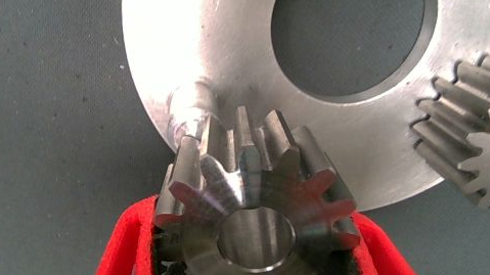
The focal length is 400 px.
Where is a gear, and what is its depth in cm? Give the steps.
Position in the image: (249, 215)
Edges: (189, 272), (324, 155)
Span in pixels = √((324 − 189)² + (272 − 155)²) = 179 px
Actual span ≈ 3.6 cm
Distance = focal length × actual span ÷ span in pixels = 400 × 3.6 ÷ 179 = 8.0 cm
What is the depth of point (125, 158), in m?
0.145
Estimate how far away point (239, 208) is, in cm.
7.6
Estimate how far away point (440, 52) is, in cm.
12.9
